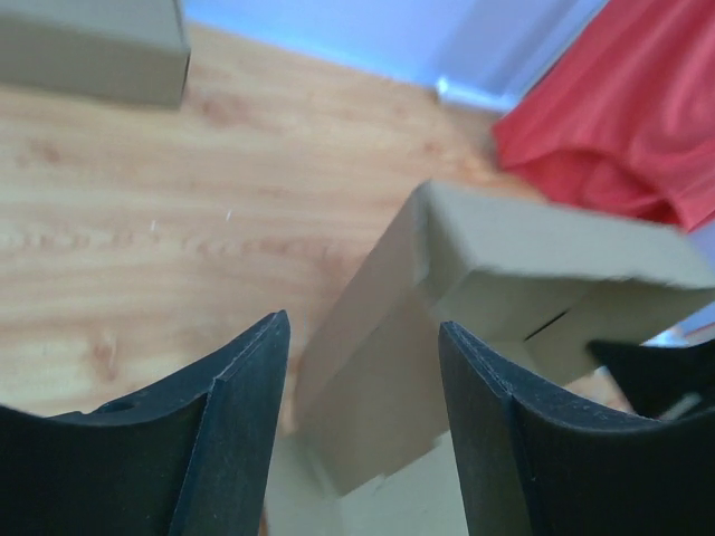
Q1. What's the distance from the claw tips to the box @ (110, 49)? [cm]
A1. 36.4 cm

